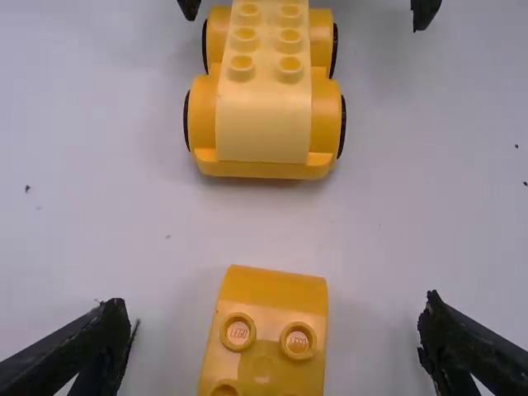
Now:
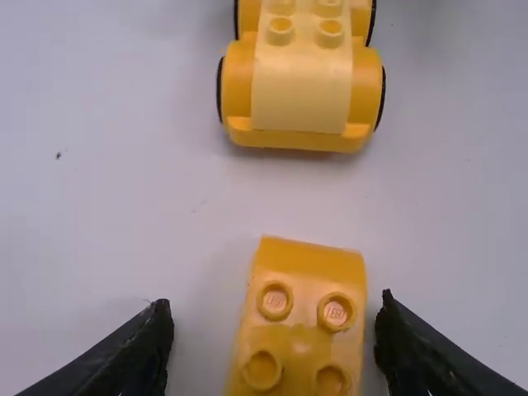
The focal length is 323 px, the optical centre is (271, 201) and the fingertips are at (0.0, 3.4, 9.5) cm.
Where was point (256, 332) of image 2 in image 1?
[219, 365]
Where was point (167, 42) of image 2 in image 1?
[139, 71]
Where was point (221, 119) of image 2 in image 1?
[189, 150]
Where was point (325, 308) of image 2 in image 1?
[287, 338]
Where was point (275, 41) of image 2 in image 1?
[236, 78]
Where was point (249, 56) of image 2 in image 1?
[213, 91]
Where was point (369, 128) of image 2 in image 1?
[332, 156]
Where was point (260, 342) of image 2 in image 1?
[222, 375]
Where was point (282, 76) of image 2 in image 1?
[243, 110]
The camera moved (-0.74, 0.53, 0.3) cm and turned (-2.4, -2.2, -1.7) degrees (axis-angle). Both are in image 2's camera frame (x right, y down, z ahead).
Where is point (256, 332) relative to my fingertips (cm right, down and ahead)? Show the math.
Same point in image 1: (219, 365)
Lens distortion: small
Without the rotation = (219, 365) rotated by (2.4, 2.2, 1.7) degrees = (228, 346)
Shift in x = 228 − 256 = -28 px
Pixels from centre = 228 − 271 = -43 px
Depth = (focal length × move right − pixels from centre × move ahead) / shift = (323 × (-0.74) − (-43) × 0.3) / (-28) = (-239.02 − (-12.9)) / (-28) = -226.12 / (-28) = 8.1 cm
Right of the camera = (x − centre x) × depth / focal length = (256 − 271) × 8.1 / 323 = -0.4 cm
Down from the camera = (y − centre y) × depth / focal length = (332 − 201) × 8.1 / 323 = 3.3 cm
From the fingertips = (right, down, depth) − fingertips = (-0.4, 3.3, 8.1) − (0.0, 3.4, 9.5) = (-0.4, -0.1, -1.4) cm
If I closed now, would that point be between the fingertips? yes
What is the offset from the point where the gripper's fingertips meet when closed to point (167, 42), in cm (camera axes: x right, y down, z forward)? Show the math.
Same point in image 1: (139, 71)
Lens distortion: small
Without the rotation = (139, 71) rotated by (2.4, 2.2, 1.7) degrees = (155, 53)
Shift in x = 155 − 167 = -12 px
Pixels from centre = 155 − 271 = -116 px
Depth = (focal length × move right − pixels from centre × move ahead) / shift = (323 × (-0.74) − (-116) × 0.3) / (-12) = (-239.02 − (-34.8)) / (-12) = -204.22 / (-12) = 17.0 cm
Right of the camera = (x − centre x) × depth / focal length = (167 − 271) × 17.0 / 323 = -5.5 cm
Down from the camera = (y − centre y) × depth / focal length = (42 − 201) × 17.0 / 323 = -8.4 cm
From the fingertips = (right, down, depth) − fingertips = (-5.5, -8.4, 17.0) − (0.0, 3.4, 9.5) = (-5.5, -11.8, 7.5) cm
If I closed now, would that point be between the fingertips? no
